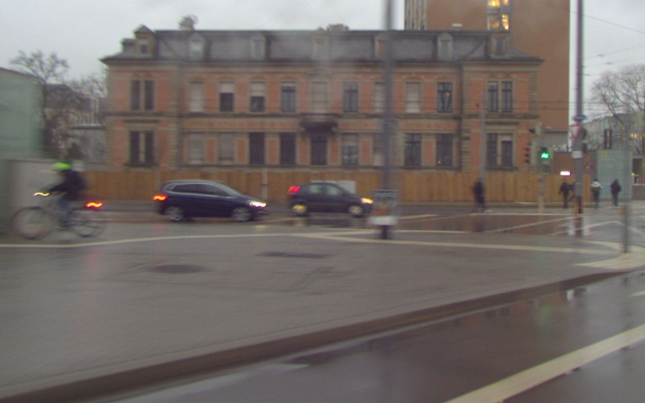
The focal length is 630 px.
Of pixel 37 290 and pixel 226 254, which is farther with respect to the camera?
pixel 226 254

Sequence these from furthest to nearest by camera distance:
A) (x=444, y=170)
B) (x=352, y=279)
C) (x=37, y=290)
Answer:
(x=444, y=170) > (x=352, y=279) > (x=37, y=290)

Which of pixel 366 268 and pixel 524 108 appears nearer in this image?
pixel 366 268

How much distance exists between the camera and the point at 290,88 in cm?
5212

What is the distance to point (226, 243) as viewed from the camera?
44.2ft

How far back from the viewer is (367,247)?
1370 cm

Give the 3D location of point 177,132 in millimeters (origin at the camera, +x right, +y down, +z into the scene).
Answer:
(-12019, -5451, 51790)

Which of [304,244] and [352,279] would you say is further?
[304,244]

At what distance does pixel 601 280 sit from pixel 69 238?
11.1 m

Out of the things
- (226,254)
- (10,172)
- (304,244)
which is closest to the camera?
(226,254)

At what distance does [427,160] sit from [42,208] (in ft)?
132

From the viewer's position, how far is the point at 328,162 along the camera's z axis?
51937mm

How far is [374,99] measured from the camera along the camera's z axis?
169 ft

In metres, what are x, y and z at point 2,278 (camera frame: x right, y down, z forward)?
(-4.42, 1.01, 8.75)

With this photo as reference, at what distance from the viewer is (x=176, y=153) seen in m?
51.8

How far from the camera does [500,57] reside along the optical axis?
49.6 meters

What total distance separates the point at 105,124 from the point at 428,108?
26.8 m

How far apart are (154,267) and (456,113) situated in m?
44.2

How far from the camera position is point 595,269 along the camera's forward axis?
1067cm

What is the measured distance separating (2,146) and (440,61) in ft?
131

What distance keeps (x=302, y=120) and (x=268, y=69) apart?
5272 mm

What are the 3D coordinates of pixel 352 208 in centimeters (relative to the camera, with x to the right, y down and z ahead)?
(131, 26, 2723)

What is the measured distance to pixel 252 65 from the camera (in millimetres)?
51924
